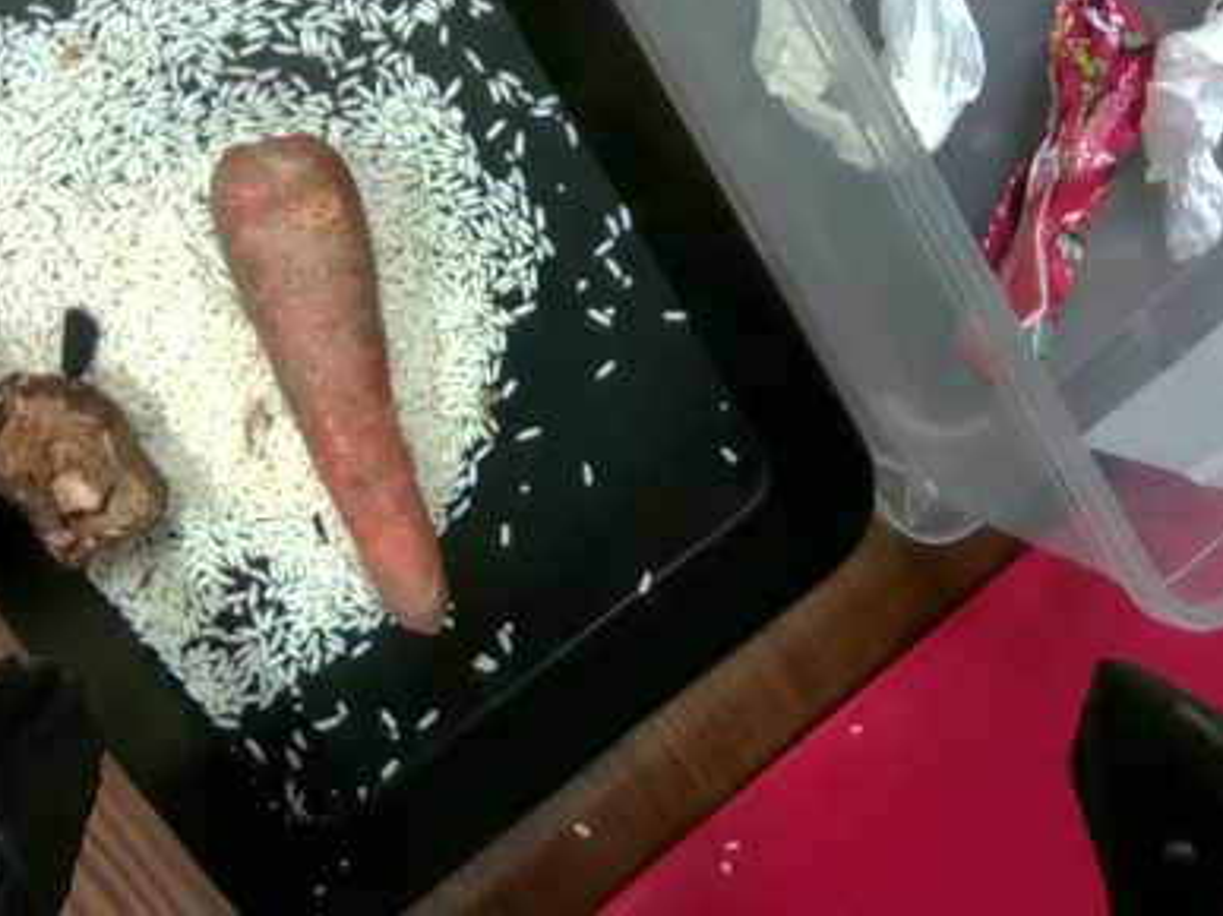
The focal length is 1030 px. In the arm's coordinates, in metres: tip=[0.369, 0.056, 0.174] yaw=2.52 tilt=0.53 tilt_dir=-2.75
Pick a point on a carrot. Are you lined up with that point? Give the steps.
Carrot: at (285, 194)
Spot straight below the gripper: (383, 481)
Error right in the picture ≈ -0.024 m
Error up in the picture ≈ 0.066 m
Picture right, in the arm's axes = (cos(yaw), sin(yaw)) = (cos(2.52), sin(2.52)) = (-0.813, 0.582)
Picture up, in the arm's axes = (-sin(yaw), cos(yaw)) = (-0.582, -0.813)
Move = error right × picture right + error up × picture up = -0.024 × (-0.813, 0.582) + 0.066 × (-0.582, -0.813) = (-0.019, -0.068) m
Target = tip + move = (0.369, 0.056) + (-0.019, -0.068) = (0.350, -0.012) m
Length of the move = √((-0.019)² + (-0.068)²) = 0.071 m
Lined up (within 0.02 m)? 0.071 ≥ 0.02, so no
